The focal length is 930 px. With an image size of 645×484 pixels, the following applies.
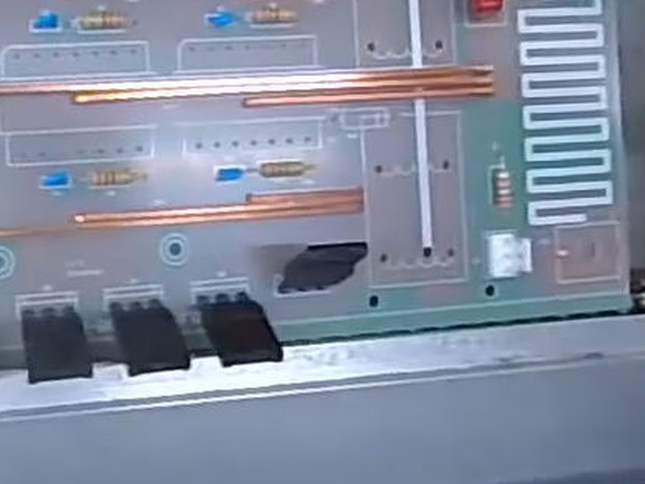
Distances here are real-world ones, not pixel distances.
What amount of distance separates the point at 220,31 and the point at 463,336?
106mm

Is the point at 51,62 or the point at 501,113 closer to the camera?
the point at 51,62

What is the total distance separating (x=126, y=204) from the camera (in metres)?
0.238

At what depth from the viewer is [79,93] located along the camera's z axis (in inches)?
9.19

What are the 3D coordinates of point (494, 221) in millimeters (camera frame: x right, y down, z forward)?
(46, -6, 275)

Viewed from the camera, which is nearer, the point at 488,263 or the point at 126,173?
the point at 126,173

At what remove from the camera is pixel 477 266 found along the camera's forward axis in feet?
0.902

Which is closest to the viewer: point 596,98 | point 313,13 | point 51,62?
point 51,62

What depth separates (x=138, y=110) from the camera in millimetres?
239

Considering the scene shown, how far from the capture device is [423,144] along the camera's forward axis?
0.268 metres

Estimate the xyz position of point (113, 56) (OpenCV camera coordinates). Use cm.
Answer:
(-5.4, -4.9, 23.6)

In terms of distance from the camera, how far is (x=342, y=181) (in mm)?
258

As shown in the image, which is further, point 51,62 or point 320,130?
point 320,130

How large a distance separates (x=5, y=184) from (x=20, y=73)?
0.029 metres

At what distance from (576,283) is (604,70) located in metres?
0.062

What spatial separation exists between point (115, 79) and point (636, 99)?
10.14 inches

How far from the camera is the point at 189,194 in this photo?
0.244 metres

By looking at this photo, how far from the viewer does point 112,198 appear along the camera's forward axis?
23.7 cm

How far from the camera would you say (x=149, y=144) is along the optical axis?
240mm

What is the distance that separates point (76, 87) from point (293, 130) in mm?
59

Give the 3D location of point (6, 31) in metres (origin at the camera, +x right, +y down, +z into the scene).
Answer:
(-0.080, -0.054, 0.225)

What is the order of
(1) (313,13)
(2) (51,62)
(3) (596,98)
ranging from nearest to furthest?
(2) (51,62), (1) (313,13), (3) (596,98)

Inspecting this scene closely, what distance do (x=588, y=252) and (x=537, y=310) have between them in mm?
22
